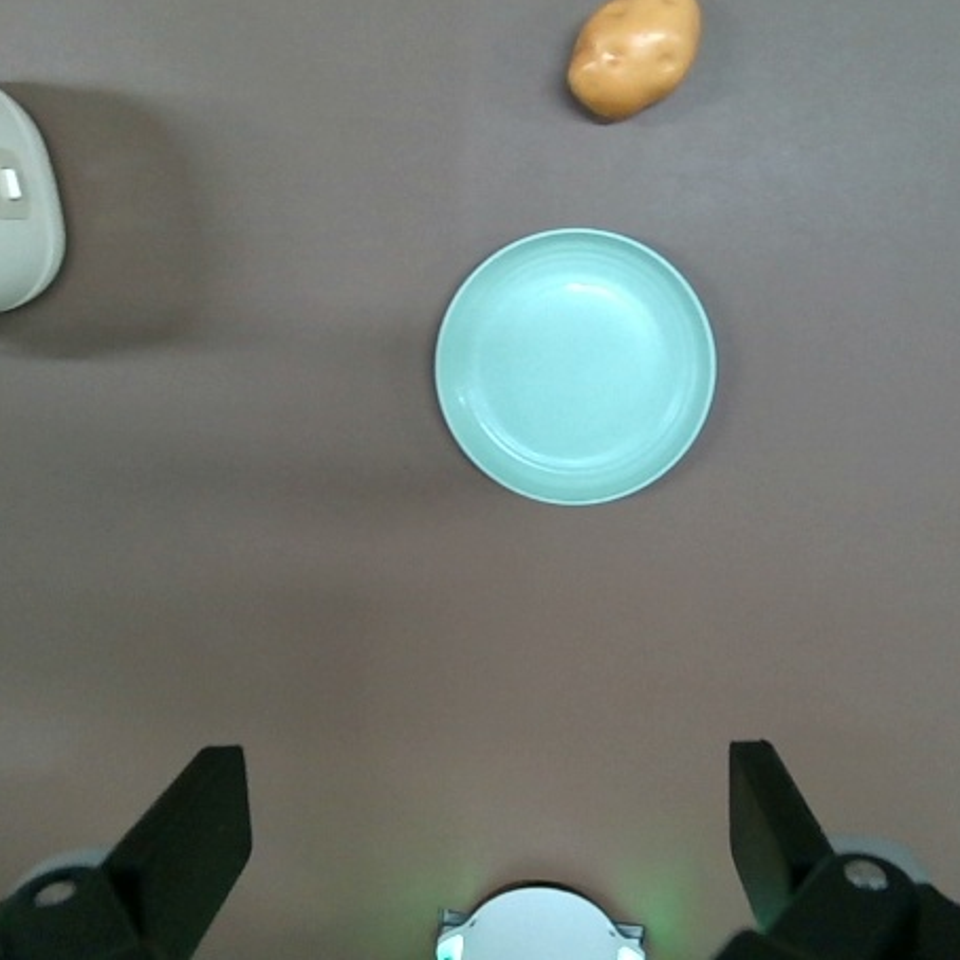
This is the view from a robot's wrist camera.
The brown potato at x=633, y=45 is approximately 9.2cm in width.
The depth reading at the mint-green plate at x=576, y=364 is 59.0cm.
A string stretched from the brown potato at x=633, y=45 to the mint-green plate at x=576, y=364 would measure 21.1cm.
